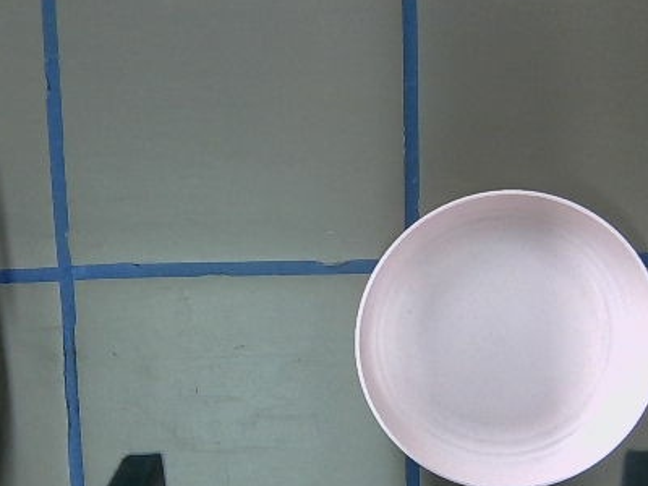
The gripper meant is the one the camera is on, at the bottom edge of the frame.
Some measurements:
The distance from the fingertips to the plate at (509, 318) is 367 mm.
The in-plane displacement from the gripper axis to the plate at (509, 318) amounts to 96 mm to the right and 53 mm down.
